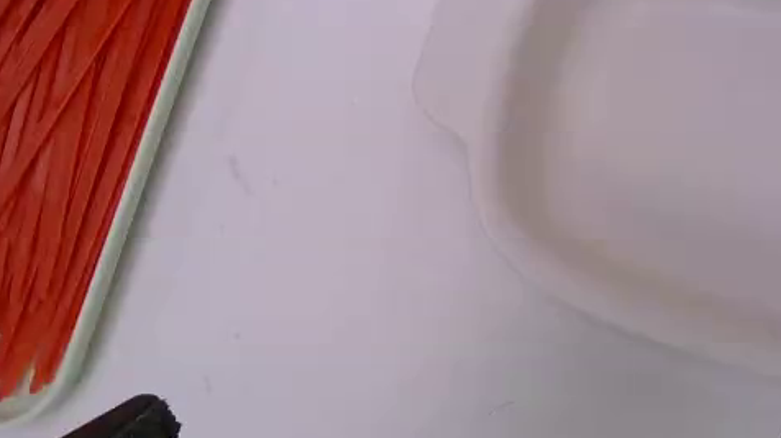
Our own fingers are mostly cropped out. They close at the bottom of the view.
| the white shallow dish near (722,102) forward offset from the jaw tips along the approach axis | 15.4 centimetres. |
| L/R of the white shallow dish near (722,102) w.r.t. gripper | Right. |
